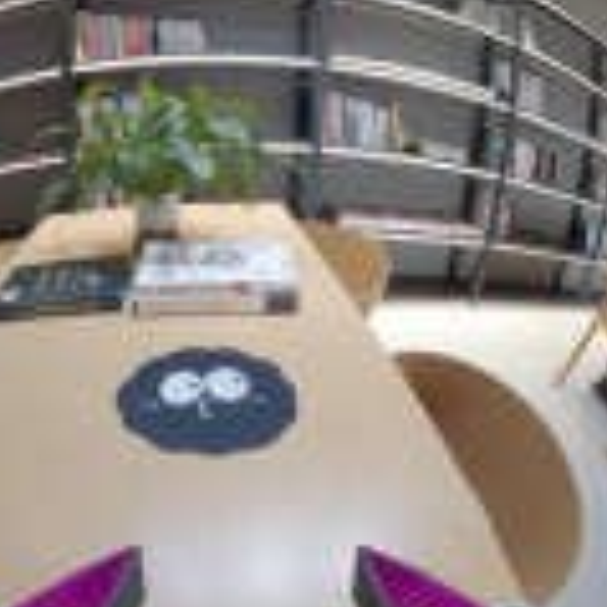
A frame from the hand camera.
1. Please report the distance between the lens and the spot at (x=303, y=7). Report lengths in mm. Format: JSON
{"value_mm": 1923}
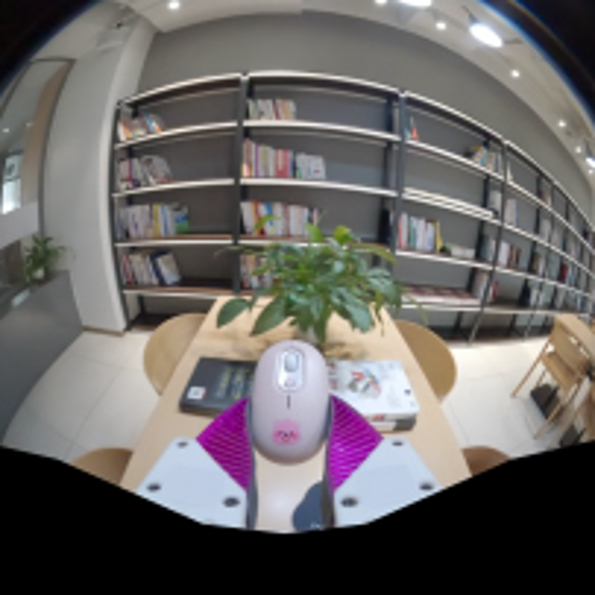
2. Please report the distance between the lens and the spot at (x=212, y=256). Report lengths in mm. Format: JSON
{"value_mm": 2086}
